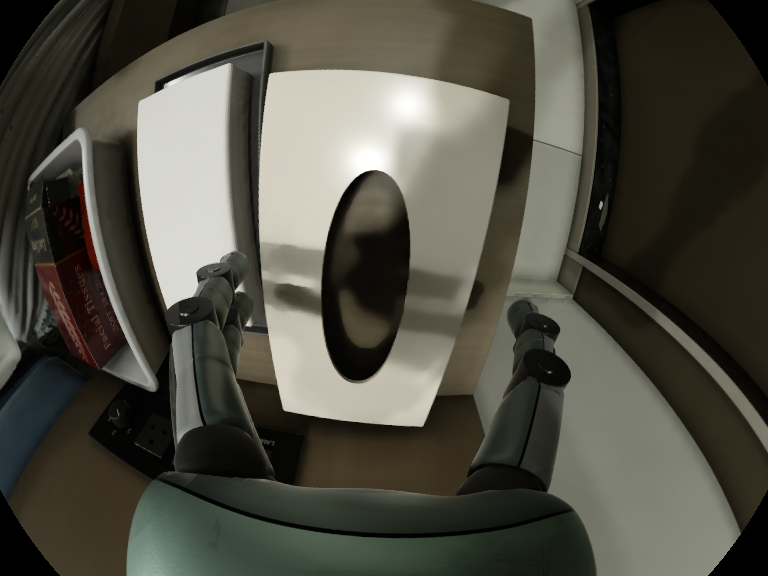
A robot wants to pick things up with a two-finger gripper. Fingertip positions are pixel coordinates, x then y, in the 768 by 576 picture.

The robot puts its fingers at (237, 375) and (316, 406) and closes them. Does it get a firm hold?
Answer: No

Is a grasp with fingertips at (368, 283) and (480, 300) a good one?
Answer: Yes

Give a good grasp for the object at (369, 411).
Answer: [[379, 280], [478, 275]]

